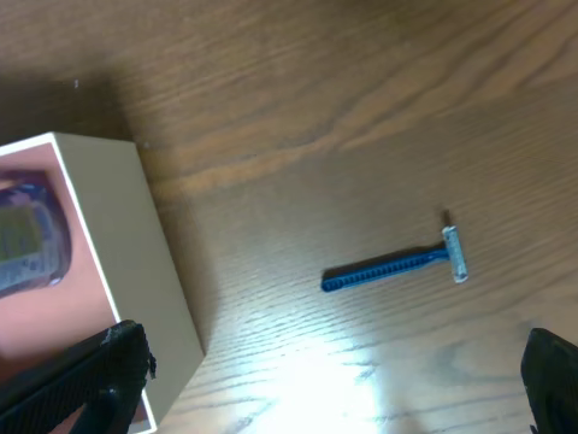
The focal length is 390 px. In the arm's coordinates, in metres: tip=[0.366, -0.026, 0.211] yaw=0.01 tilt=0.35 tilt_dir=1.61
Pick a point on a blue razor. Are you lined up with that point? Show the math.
Blue razor: pixel (353, 277)
Going straight down, the gripper lands at: (334, 237)
Offset right in the picture: about 0.016 m
Offset up in the picture: about -0.031 m
Picture right, in the arm's axes = (cos(yaw), sin(yaw)) = (cos(0.01), sin(0.01)) = (1.000, 0.010)
Picture up, in the arm's axes = (-sin(yaw), cos(yaw)) = (-0.010, 1.000)
Move = offset right * picture right + offset up * picture up = 0.016 * (1.000, 0.010) + (-0.031) * (-0.010, 1.000) = (0.016, -0.031) m
New position = tip + move = (0.366, -0.026) + (0.016, -0.031) = (0.382, -0.057) m
Length of the move = sqrt(0.016^2 + (-0.031)^2) = 0.035 m
Lined up (within 0.02 m)? 0.035 >= 0.02, so no
